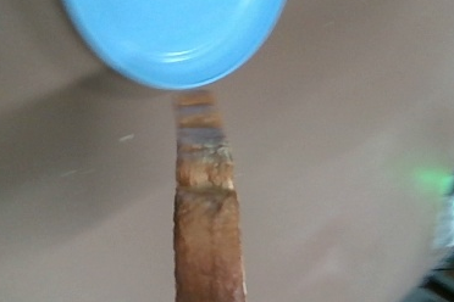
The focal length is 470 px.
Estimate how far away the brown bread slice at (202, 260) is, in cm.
12.6
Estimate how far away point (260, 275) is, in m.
0.60
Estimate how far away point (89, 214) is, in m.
0.41
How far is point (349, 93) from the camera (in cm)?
56.3
